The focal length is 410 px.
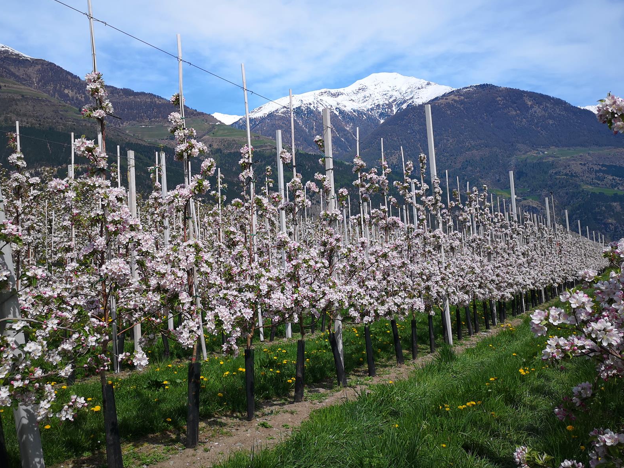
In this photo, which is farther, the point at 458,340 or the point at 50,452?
the point at 458,340

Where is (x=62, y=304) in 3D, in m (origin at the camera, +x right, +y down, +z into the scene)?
(-3.52, 0.99, 5.73)

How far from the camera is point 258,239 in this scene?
52.8 feet

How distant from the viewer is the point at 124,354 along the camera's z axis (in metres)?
5.83

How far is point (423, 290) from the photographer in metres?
15.2

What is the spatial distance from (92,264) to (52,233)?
20.2 metres

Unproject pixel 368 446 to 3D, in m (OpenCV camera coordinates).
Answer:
(0.81, 3.07, 6.14)

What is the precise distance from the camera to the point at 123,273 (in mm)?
6056

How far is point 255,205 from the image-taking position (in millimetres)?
13524

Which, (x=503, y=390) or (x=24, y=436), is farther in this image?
(x=503, y=390)

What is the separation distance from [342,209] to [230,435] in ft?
36.5

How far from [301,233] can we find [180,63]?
29320mm

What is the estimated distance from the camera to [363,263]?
1221 cm

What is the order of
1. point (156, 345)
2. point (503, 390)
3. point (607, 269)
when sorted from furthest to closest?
point (156, 345), point (503, 390), point (607, 269)

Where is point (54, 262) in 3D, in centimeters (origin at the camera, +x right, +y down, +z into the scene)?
(-1192, 133, 1871)

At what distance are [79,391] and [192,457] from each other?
12.4ft

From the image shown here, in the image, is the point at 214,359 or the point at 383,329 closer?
the point at 214,359

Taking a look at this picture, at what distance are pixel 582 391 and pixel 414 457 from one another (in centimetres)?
249

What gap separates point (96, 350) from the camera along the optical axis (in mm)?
5903

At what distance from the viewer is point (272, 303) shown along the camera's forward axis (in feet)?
29.4

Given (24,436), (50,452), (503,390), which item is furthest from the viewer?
(503,390)

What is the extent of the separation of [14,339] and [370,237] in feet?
74.3

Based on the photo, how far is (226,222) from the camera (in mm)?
29916
